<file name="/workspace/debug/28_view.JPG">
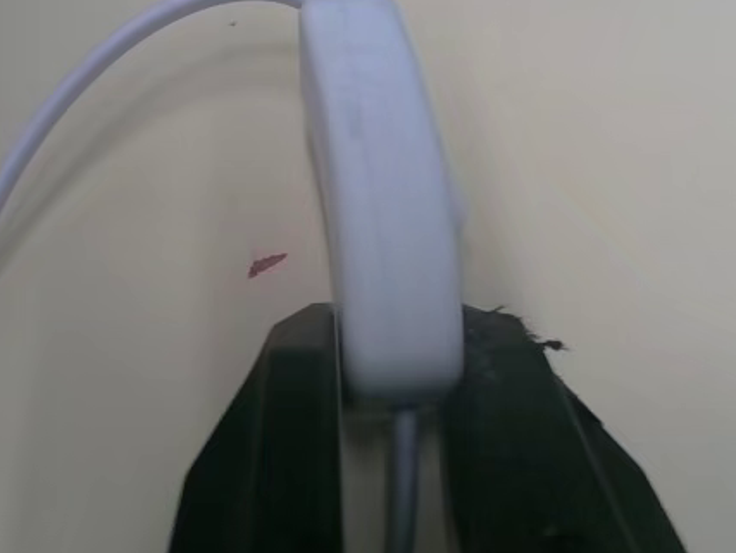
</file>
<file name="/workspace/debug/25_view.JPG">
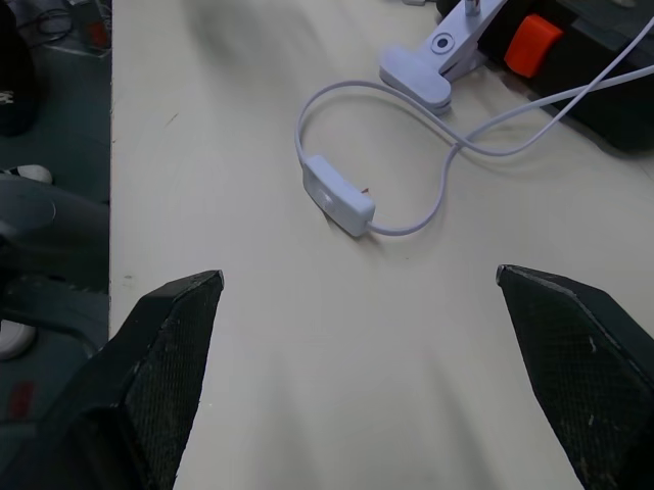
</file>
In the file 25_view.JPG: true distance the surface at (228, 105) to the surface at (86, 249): 24.3 centimetres
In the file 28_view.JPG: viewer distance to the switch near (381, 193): 7.7 centimetres
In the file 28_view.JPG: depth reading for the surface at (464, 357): 7.7 centimetres
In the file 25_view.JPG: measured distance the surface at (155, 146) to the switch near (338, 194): 14.6 centimetres
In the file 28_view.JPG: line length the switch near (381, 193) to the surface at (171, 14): 7.0 centimetres
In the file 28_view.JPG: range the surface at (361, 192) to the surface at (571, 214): 4.9 centimetres
